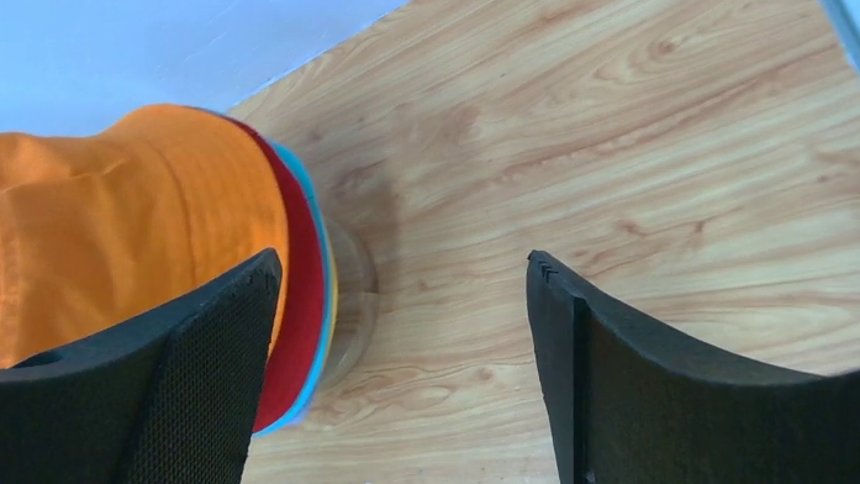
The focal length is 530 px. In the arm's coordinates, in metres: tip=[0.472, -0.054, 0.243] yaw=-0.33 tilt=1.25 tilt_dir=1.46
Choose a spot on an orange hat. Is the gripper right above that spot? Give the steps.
Orange hat: at (69, 230)
Spot straight below the gripper: (613, 324)
Offset right in the picture ≈ -0.180 m
Offset up in the picture ≈ 0.031 m
Picture right, in the arm's axes = (cos(yaw), sin(yaw)) = (cos(-0.33), sin(-0.33)) = (0.946, -0.324)
Picture up, in the arm's axes = (-sin(yaw), cos(yaw)) = (0.324, 0.946)
Move = offset right * picture right + offset up * picture up = -0.180 * (0.946, -0.324) + 0.031 * (0.324, 0.946) = (-0.160, 0.088) m
Goal = tip + move = (0.472, -0.054) + (-0.160, 0.088) = (0.312, 0.034) m
Distance to move = sqrt((-0.160)^2 + 0.088^2) = 0.183 m
Lined up (within 0.02 m)? 0.183 >= 0.02, so no
